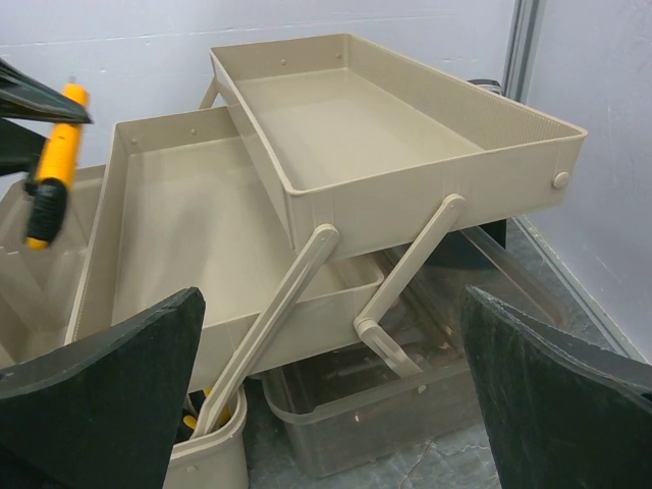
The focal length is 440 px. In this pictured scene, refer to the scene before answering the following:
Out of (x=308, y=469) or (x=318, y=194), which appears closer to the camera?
(x=318, y=194)

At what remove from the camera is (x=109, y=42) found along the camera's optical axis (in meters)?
0.592

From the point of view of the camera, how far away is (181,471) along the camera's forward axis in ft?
0.779

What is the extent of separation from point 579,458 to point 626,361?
0.071 ft

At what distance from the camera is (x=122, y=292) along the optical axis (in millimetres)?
309

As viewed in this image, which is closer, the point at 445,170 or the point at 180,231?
the point at 445,170

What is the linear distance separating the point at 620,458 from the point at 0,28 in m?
0.761

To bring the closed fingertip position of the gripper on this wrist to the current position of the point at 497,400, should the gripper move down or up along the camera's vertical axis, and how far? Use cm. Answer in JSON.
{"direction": "down", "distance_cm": 2.3}

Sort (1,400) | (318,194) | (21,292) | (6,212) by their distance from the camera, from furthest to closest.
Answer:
1. (6,212)
2. (21,292)
3. (318,194)
4. (1,400)

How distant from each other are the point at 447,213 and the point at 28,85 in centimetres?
24.3

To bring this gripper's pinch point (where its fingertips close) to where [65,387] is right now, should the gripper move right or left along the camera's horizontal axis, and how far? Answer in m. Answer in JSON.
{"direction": "left", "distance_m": 0.046}

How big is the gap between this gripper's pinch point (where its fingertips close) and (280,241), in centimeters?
20.5

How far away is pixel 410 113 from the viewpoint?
15.54 inches

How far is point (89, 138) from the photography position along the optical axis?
2.161 feet

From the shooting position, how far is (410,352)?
1.336 feet

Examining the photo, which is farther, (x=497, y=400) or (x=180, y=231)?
(x=180, y=231)

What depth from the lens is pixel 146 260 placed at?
0.342 m

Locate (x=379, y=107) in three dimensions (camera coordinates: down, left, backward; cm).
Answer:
(-13.1, -5.1, -41.9)

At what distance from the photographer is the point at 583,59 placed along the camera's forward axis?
0.498 meters

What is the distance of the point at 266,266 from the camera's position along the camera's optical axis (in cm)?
32.7

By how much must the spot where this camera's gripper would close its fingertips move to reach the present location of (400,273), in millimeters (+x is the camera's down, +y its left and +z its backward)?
(-2, -39, -86)

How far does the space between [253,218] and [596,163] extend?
39.2 centimetres

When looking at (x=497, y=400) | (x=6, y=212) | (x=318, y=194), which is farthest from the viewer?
(x=6, y=212)

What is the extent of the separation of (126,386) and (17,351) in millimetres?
411

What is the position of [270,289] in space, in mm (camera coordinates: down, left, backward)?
(31, 38, -305)

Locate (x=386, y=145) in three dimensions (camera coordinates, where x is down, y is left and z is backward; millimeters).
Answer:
(-78, -48, -347)

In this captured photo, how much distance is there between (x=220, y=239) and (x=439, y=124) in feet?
0.669
